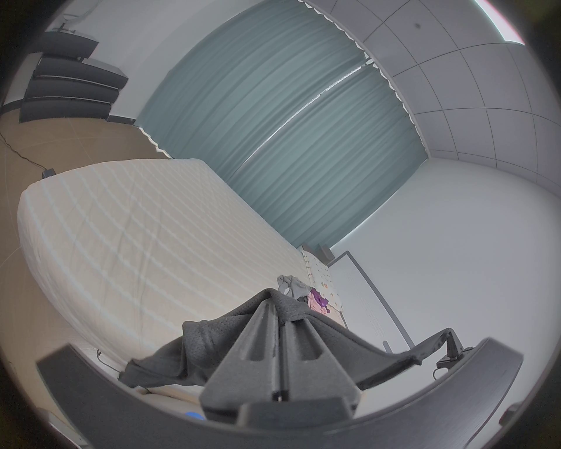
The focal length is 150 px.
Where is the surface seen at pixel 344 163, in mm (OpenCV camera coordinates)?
(819, -764, 1730)

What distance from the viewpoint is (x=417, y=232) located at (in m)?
1.269

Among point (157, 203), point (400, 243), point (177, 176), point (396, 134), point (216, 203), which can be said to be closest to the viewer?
point (157, 203)

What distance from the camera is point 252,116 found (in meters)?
1.468

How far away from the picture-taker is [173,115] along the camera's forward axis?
53.99 inches

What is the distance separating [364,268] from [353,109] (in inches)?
74.55

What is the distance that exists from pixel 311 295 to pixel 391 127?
229.3 centimetres

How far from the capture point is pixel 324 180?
1809mm

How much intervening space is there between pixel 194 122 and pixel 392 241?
2.696 metres

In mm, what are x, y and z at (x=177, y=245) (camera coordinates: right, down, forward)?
(-401, 84, 519)

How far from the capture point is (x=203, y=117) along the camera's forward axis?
143.1 centimetres

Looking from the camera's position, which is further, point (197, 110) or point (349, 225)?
point (349, 225)

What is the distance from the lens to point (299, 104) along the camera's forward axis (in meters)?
1.432

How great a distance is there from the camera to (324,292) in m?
1.280

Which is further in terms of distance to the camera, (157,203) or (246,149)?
(246,149)

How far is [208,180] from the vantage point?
1157 mm

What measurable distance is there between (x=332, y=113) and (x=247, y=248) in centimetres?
175.9

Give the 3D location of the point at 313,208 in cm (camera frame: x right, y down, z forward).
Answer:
(45.2, -20.5, 195.9)

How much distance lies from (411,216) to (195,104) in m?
2.898

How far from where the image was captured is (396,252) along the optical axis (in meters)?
1.338

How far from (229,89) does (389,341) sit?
2.877 metres

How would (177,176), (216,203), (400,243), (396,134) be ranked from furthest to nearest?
(396,134) > (400,243) > (216,203) > (177,176)
